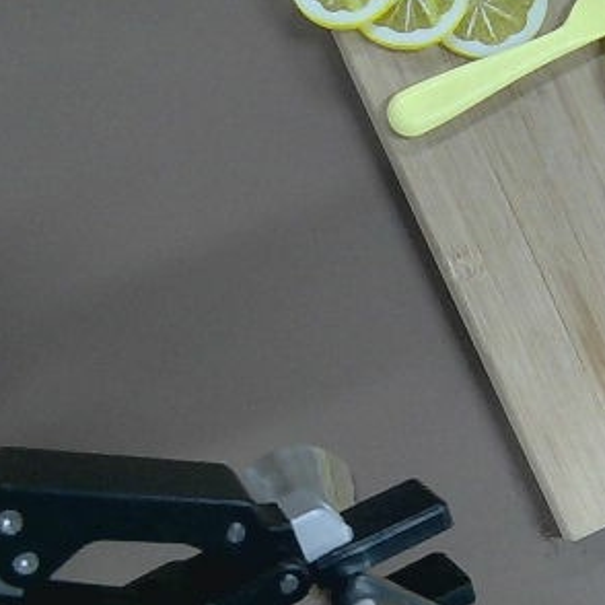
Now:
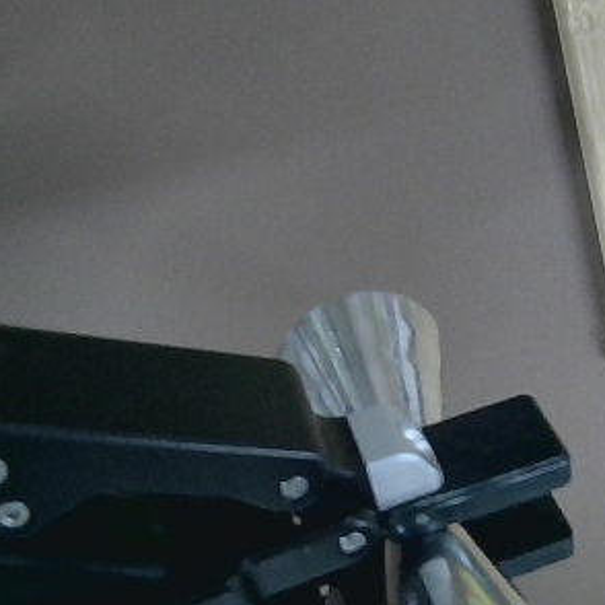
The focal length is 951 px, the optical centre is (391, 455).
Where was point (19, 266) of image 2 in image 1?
hidden
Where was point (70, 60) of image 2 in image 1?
[64, 370]
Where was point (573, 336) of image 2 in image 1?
[515, 524]
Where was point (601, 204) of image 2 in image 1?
[510, 407]
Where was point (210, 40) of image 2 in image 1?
[175, 337]
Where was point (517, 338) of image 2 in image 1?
[467, 534]
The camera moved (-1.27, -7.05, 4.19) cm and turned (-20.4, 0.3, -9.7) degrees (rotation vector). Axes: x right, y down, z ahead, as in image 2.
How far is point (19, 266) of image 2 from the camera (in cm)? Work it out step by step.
Same point in image 1: hidden, so can't triangulate
Estimated depth ≈ 40.7 cm
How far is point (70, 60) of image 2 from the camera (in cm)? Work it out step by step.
Same point in image 1: (64, 370)
Lens distortion: small
Without the rotation = (64, 370) rotated by (20.4, -0.3, 9.7) degrees = (73, -62)
Parallax in y = -62 − 60 = -122 px
Pixels from centre = -62 − 455 = -517 px
Depth = (focal length × move down − pixels from centre × move ahead) ÷ parallax = (951 × (-7.05) − (-517) × 4.19) ÷ (-122) = (-6704.55 − (-2166.23)) ÷ (-122) = -4538.32 ÷ (-122) = 37.2 cm
